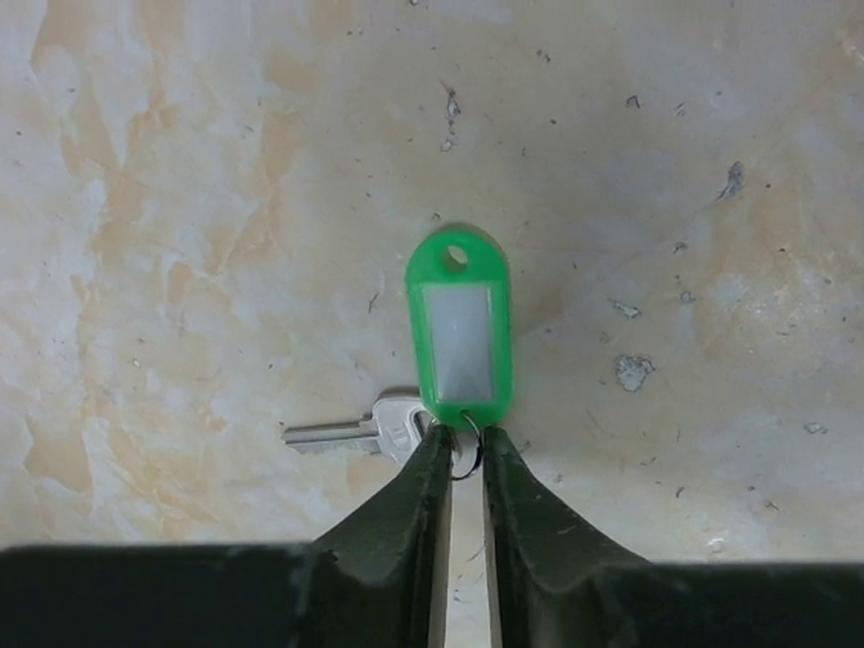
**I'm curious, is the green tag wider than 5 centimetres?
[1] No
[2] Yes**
1

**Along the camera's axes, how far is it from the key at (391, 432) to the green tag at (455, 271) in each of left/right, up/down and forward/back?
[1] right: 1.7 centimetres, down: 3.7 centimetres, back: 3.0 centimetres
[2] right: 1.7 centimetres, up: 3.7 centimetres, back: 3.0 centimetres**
2

